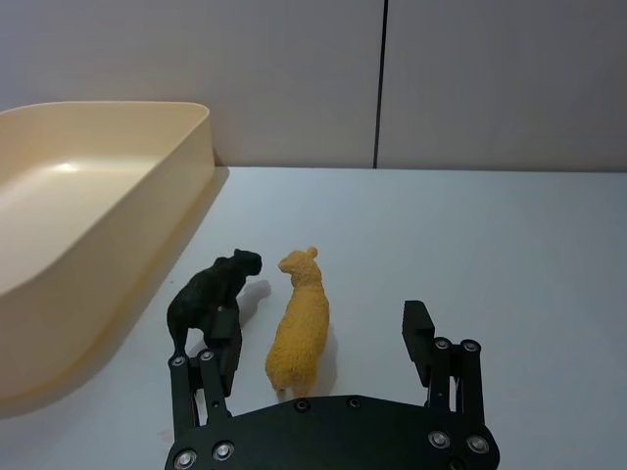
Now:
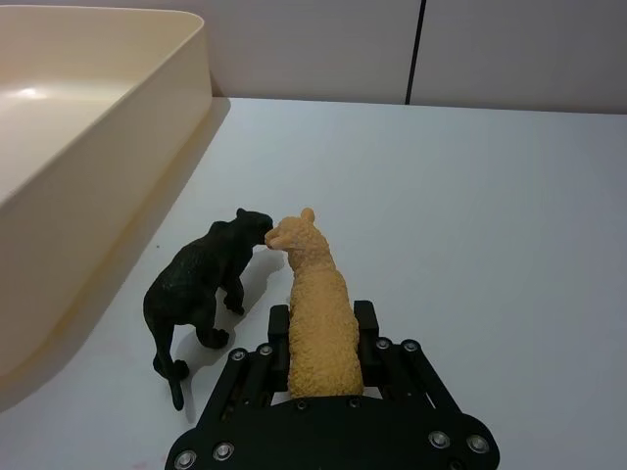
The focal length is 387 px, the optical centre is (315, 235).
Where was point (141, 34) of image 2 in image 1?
[159, 120]
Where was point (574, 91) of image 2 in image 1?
[509, 153]
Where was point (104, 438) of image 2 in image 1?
[134, 416]
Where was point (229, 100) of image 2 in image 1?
[228, 169]
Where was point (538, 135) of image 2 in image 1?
[480, 188]
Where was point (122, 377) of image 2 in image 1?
[147, 375]
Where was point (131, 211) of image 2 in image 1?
[152, 255]
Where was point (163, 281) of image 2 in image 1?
[181, 296]
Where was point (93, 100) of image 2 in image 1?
[117, 171]
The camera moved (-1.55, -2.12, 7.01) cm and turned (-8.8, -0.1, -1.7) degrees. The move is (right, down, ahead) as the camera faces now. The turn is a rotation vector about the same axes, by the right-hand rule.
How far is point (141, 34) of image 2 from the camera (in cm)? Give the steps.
In image 1: (159, 120)
Lens distortion: small
With the camera's turn undone = (159, 120) rotated by (8.8, 0.1, 1.7) degrees = (155, 47)
Shift in x = 155 - 141 = 14 px
Pixels from centre = 155 - 315 = -160 px
Depth = (focal length * move right - pixels from centre * move ahead) / shift = (387 * (-1.55) - (-160) * 7.01) / 14 = (-599.85 - (-1121.6)) / 14 = 521.75 / 14 = 37.3 cm
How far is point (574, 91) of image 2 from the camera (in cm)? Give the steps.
In image 1: (509, 153)
Lens distortion: small
With the camera's turn undone = (509, 153) rotated by (8.8, 0.1, 1.7) degrees = (522, 94)
Shift in x = 522 - 574 = -52 px
Pixels from centre = 522 - 315 = 207 px
Depth = (focal length * move right - pixels from centre * move ahead) / shift = (387 * (-1.55) - 207 * 7.01) / (-52) = (-599.85 - 1451.07) / (-52) = -2050.92 / (-52) = 39.4 cm
